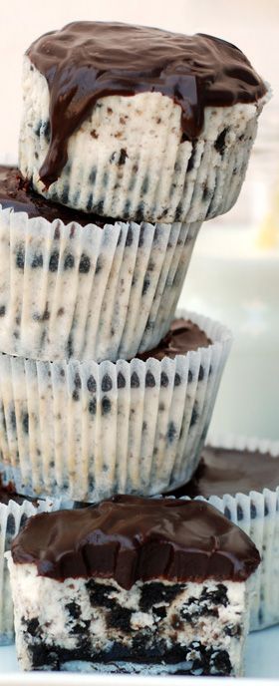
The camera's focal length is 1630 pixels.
How wide should I open the fingers to get around the cheesecake cupcake at pixel column 133, row 589? [cm]
About 6.0 centimeters
Sanity check: how long is the chocolate ganache topping at pixel column 138, row 541 really? [cm]
About 6.2 centimeters
Based on this photo, what's the distance between the chocolate ganache topping at pixel column 138, row 541 and the cheesecake cupcake at pixel column 133, row 589? [cm]
About 1.3 centimeters
